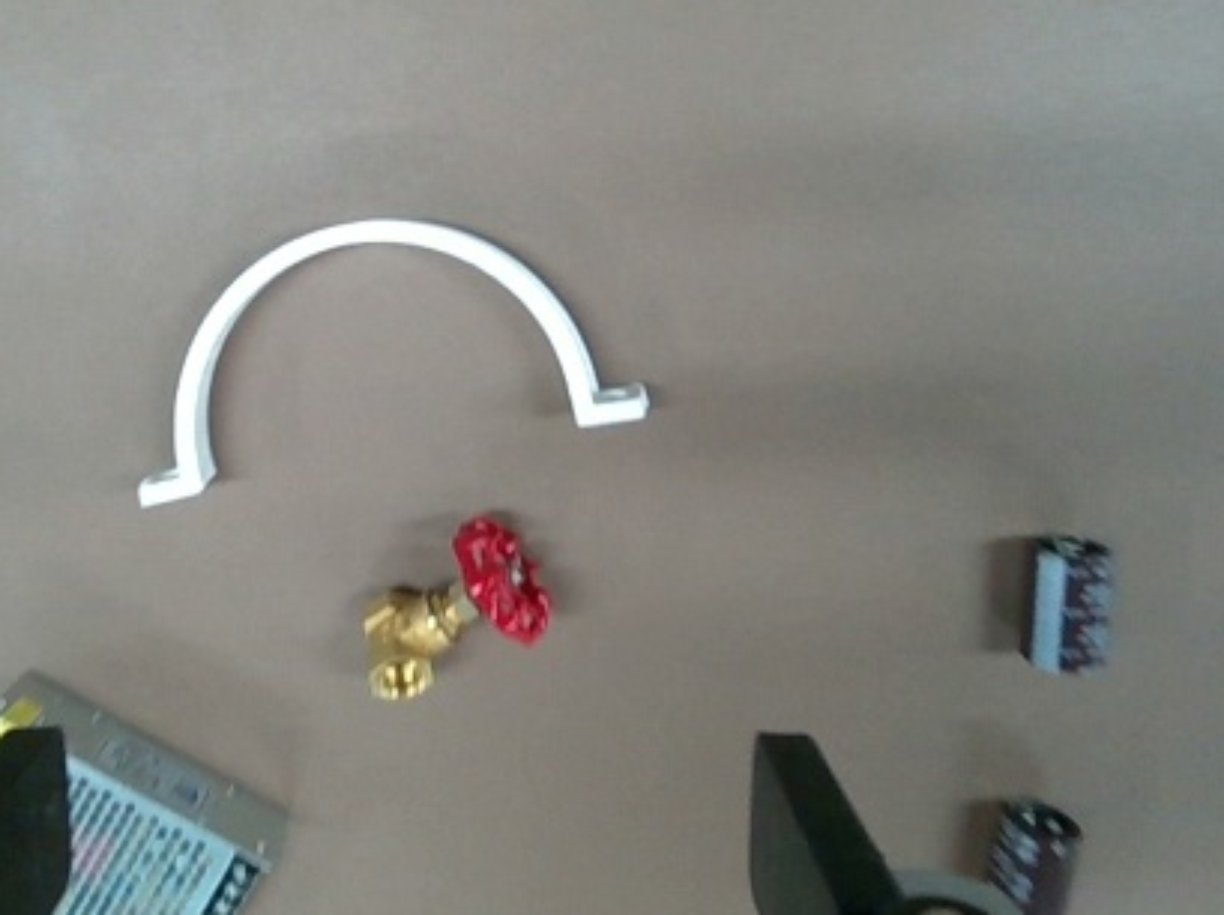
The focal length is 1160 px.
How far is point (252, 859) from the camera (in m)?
0.471
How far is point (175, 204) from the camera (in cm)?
45.3
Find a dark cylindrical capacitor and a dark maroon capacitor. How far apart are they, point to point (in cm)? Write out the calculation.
Dark cylindrical capacitor: pixel (1066, 602), depth ≈ 43.6 cm
Dark maroon capacitor: pixel (1033, 847), depth ≈ 45.7 cm
Offset across the image ≈ 10.2 cm
Depth offset = 45.7 − 43.6 = 2.1 cm
Straight-line distance = √(offset across the image² + depth offset²) = √(10.2² + 2.1²) = 10.4 cm
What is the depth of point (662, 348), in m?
0.454
